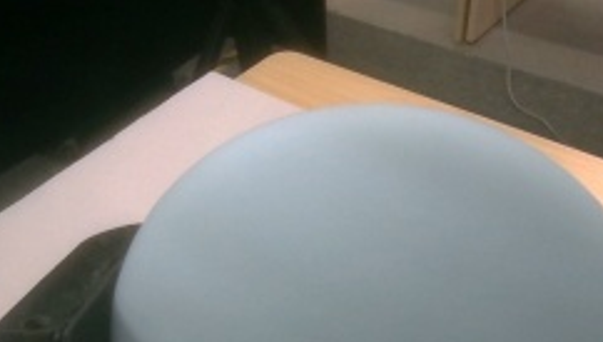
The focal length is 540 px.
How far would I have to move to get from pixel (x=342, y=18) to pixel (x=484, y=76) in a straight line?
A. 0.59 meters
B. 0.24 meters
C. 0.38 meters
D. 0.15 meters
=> A.
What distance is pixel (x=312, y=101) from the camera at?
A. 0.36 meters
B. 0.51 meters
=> B.
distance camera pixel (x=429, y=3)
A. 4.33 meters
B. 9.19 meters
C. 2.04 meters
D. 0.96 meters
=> C.
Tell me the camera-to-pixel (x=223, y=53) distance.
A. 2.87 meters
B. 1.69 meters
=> B.
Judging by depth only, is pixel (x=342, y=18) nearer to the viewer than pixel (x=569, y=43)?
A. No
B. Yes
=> A.
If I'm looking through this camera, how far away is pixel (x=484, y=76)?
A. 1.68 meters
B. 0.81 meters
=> A.
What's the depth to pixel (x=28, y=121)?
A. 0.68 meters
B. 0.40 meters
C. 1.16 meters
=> C.
